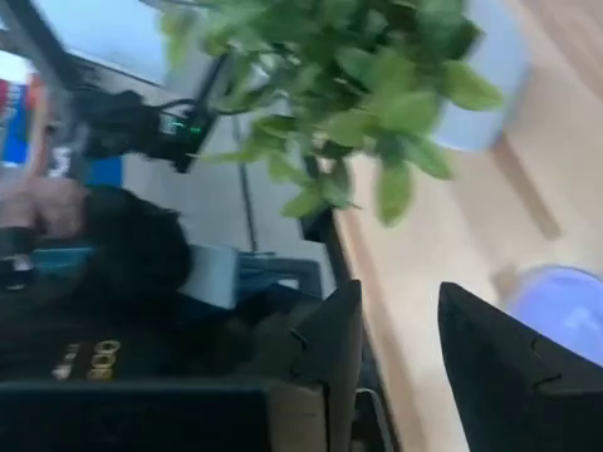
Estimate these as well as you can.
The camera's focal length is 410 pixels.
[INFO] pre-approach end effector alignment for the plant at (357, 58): 0.01 meters left / 0.06 meters up
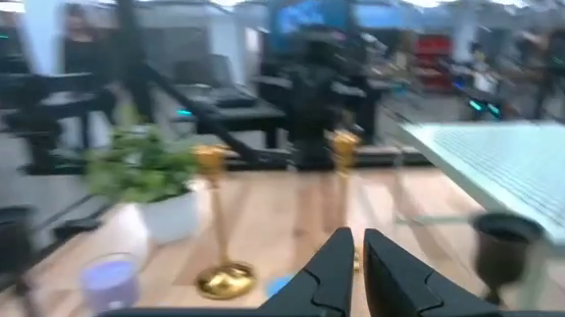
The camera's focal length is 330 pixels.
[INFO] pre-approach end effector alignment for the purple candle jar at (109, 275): 0.24 meters left / 0.15 meters down
